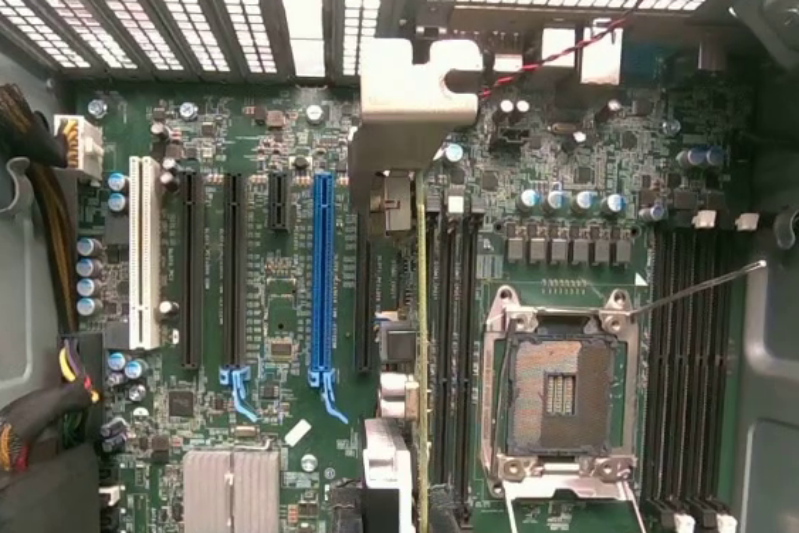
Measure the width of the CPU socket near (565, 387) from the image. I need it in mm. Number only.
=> 76
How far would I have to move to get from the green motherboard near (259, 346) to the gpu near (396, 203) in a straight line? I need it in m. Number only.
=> 0.15
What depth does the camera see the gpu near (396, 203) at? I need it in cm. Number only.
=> 14
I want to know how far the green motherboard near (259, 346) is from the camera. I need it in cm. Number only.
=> 27
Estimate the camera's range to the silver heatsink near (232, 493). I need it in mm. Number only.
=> 266
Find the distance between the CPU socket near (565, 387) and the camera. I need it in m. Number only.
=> 0.27
